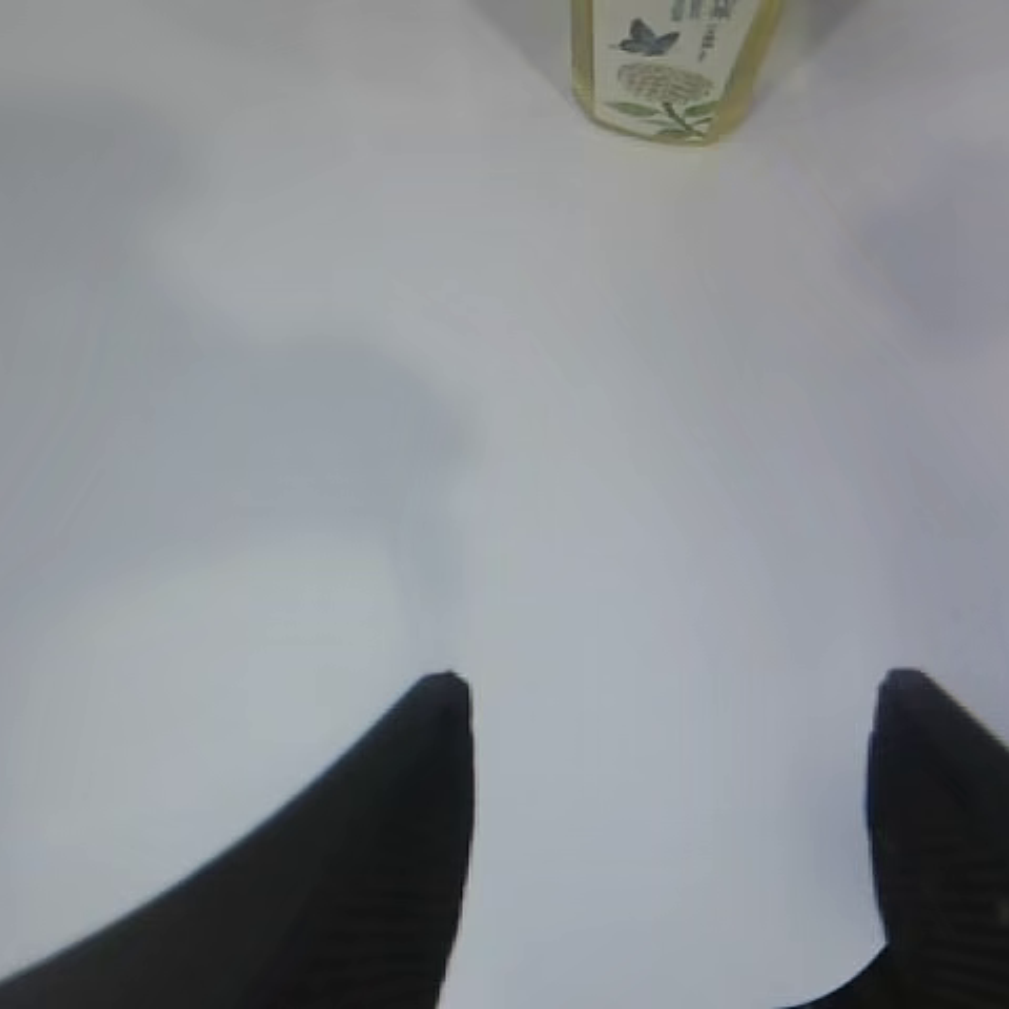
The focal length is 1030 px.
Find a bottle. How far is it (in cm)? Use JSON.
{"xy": [663, 68], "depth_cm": 28.8}
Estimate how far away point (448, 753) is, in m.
0.104
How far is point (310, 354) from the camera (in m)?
0.335
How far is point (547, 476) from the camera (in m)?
0.339
